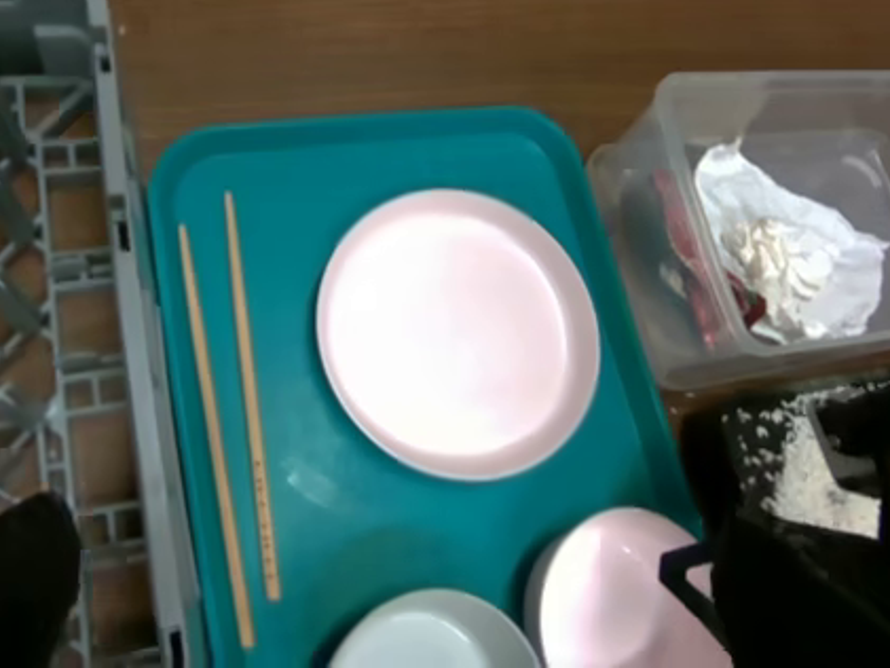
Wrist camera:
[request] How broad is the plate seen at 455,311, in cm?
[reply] approximately 18.4 centimeters
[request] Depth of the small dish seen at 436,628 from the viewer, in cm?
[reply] approximately 37.7 centimeters
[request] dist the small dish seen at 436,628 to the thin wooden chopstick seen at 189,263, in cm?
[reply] approximately 25.2 centimeters
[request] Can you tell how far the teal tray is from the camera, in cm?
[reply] approximately 39.7 centimeters
